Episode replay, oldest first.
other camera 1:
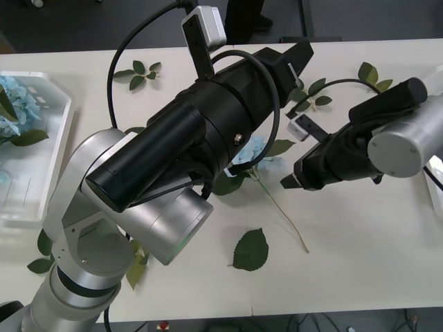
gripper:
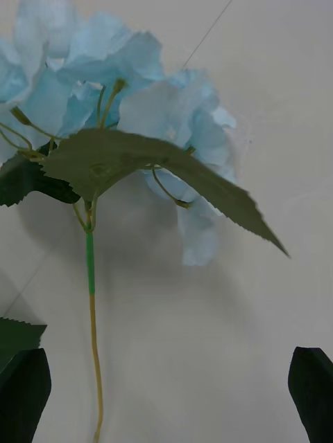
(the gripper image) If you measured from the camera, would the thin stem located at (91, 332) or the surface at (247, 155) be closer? The surface at (247, 155)
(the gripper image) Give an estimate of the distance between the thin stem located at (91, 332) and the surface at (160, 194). 12.2 centimetres
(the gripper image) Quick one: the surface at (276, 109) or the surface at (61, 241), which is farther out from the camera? The surface at (61, 241)
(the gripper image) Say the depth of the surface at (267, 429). 18.6 centimetres
